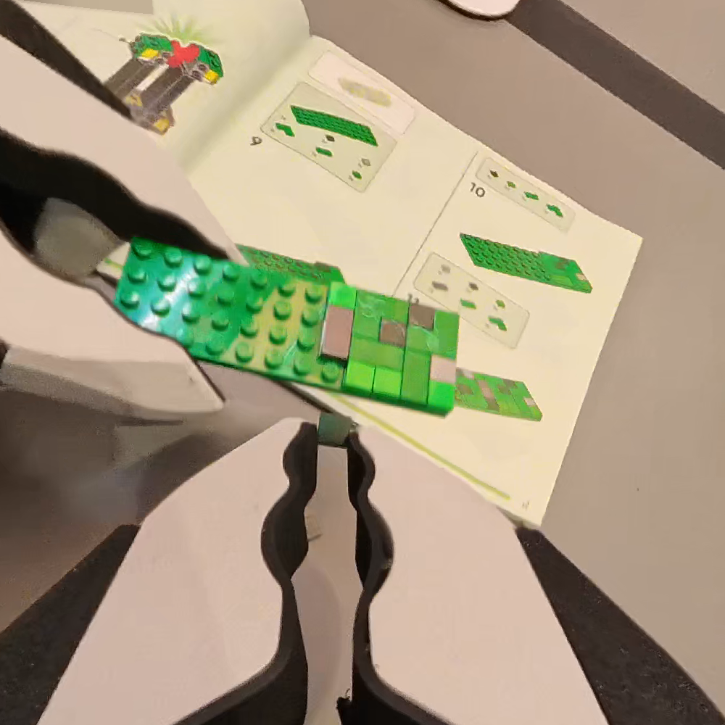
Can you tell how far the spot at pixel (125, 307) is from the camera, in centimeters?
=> The camera is 15.8 cm from the spot at pixel (125, 307).
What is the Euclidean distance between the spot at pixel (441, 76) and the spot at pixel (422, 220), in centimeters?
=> They're about 10.0 cm apart.
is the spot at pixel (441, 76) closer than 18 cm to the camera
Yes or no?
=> No
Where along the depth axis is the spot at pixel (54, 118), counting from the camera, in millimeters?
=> Close to 155 mm.
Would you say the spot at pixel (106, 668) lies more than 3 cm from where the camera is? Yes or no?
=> Yes
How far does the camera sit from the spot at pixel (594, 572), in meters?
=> Depth: 0.231 m.
